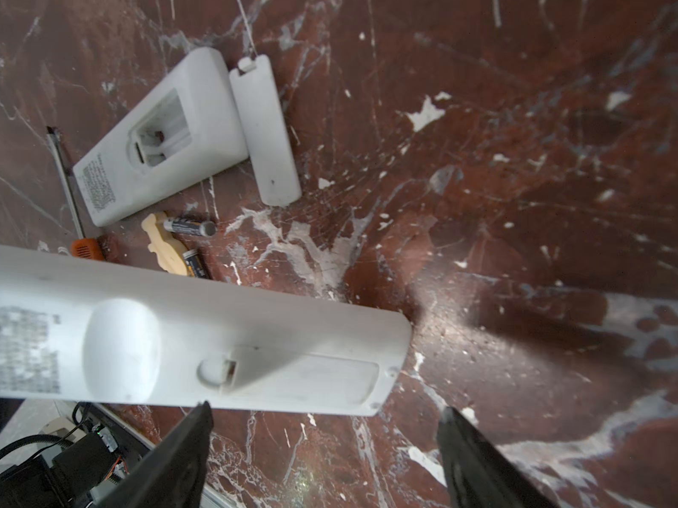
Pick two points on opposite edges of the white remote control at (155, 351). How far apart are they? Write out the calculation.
Actual span ≈ 4.4 cm
Opposite edges: (146, 404), (169, 274)
Span in the image = sqrt((169 - 146)^2 + (404 - 274)^2) = 132 px
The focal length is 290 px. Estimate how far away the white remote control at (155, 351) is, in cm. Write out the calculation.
Depth = focal length * actual span / span in the image = 290 * 4.4 / 132 = 9.7 cm
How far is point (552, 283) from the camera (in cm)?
10.0
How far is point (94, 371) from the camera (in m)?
0.09
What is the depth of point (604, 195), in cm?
8.7
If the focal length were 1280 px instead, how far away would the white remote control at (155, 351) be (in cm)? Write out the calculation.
Depth = focal length * actual span / span in the image = 1280 * 4.4 / 132 = 42.7 cm
